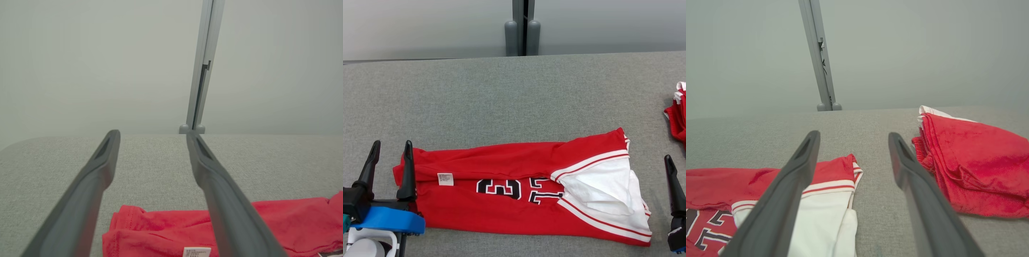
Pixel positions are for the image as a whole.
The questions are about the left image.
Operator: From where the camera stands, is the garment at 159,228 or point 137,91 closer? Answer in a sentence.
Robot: Between point 137,91 and the garment at 159,228, the nearer to the camera turns out to be the garment at 159,228.
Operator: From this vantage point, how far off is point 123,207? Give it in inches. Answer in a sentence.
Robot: From the lens, point 123,207 is about 8.7 inches away.
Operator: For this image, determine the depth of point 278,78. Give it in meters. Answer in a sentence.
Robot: Point 278,78 has a depth from the camera of 0.695 meters.
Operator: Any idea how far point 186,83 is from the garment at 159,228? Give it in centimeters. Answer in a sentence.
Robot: The distance separating point 186,83 and the garment at 159,228 is roughly 56.3 centimeters.
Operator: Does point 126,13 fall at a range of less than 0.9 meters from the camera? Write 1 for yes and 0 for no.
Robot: 1
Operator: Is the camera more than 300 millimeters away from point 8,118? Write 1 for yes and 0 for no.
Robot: 1
